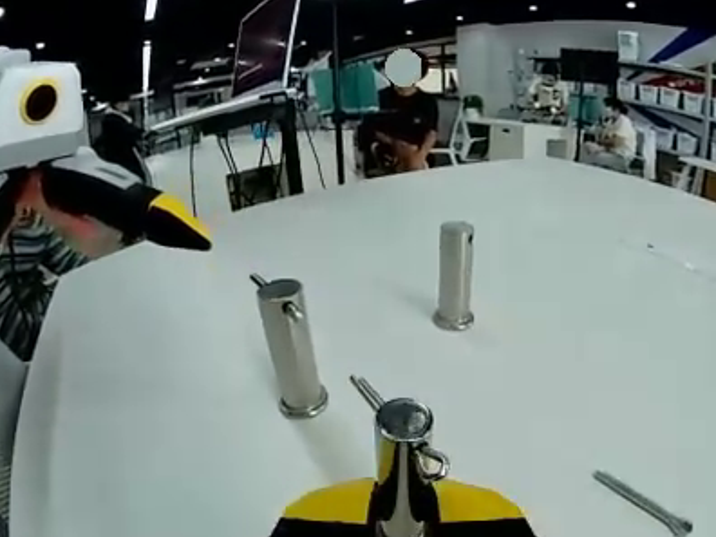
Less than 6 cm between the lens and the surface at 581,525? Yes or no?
no
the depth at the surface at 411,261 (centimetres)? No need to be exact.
That's 33 cm.
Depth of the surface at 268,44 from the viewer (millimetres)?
646 mm from the camera.
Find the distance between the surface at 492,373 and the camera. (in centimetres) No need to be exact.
I'd estimate 19 cm.
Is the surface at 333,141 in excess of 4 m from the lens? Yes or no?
no
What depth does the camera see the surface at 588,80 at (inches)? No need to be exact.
Somewhere near 114 in.
